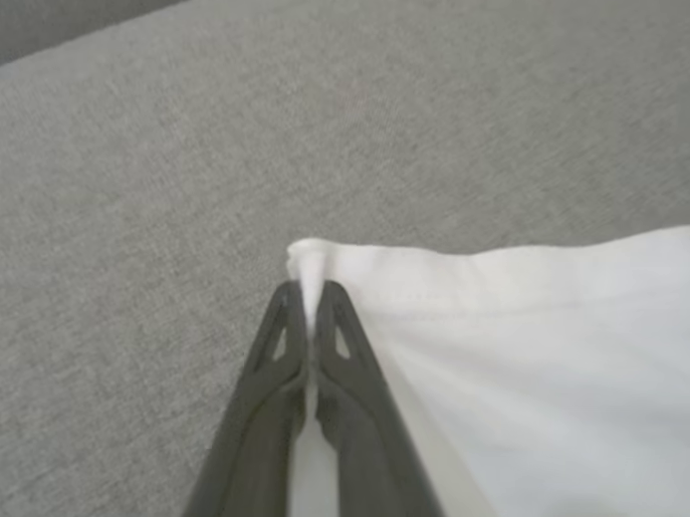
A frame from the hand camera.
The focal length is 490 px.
- I need to know which is nearer the camera, the spot at pixel [136, 250] or the spot at pixel [671, 102]. Use a full sentence.
- Weighing the spot at pixel [136, 250] against the spot at pixel [671, 102] for camera distance, the nearer is the spot at pixel [136, 250].
- Distance from camera: which is greater, the spot at pixel [683, 180] or the spot at pixel [120, 297]? Use a full sentence.
- In terms of distance to the camera, between the spot at pixel [683, 180] and the spot at pixel [120, 297] the larger belongs to the spot at pixel [683, 180].
- camera to the spot at pixel [205, 346] distance pls
Use a full sentence.
- The distance between the lens and the spot at pixel [205, 346] is 4.7 in.
- Please give distance of the spot at pixel [671, 102] from the spot at pixel [120, 297]. Use a full sentence.
- From the spot at pixel [671, 102] to the spot at pixel [120, 297] it is 7.4 in.
